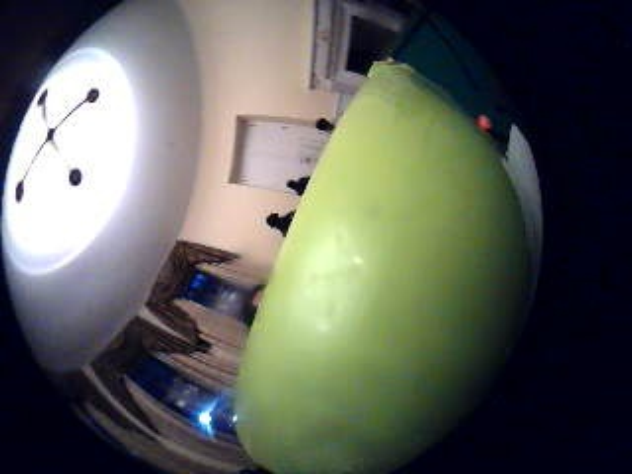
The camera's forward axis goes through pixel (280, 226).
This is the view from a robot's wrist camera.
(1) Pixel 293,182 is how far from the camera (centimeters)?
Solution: The camera sees pixel 293,182 at a depth of 274.5 cm.
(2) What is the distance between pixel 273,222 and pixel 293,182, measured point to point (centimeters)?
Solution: From pixel 273,222 to pixel 293,182 it is 90.1 cm.
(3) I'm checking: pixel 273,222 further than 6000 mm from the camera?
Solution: no
